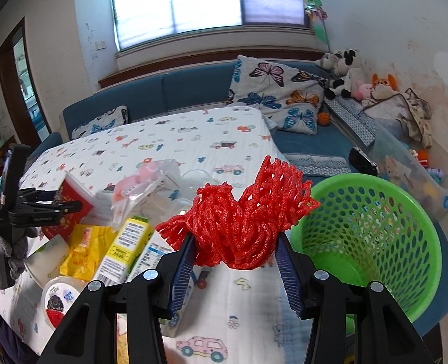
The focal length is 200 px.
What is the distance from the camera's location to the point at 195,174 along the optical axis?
352 mm

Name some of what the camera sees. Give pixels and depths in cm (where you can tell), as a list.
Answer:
- red foam net (243,220)
- green basket (367,236): 33.2 cm
- blue sofa (186,86): 119.6 cm
- cup (81,195): 26.0 cm
- small lidded tub (58,300)

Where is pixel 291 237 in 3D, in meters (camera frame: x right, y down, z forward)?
(0.084, 0.070, 0.231)

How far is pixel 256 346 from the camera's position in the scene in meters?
0.143

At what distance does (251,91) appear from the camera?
108.2cm

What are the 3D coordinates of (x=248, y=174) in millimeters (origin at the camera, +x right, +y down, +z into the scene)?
(42, -13, 337)

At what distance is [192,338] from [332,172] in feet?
2.577

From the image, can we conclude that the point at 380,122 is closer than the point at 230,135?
No

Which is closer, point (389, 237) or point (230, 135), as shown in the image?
point (389, 237)

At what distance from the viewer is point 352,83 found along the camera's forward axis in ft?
2.868

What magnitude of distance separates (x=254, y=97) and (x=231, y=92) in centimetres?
15.6

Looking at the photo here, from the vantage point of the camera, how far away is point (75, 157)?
0.502 meters

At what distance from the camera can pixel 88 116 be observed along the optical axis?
1.285 m

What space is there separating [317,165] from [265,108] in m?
0.480

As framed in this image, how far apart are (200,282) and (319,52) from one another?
68.39 inches

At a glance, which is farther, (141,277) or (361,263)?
(361,263)

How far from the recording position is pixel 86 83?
1.250 meters

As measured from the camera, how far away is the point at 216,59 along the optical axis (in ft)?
4.371
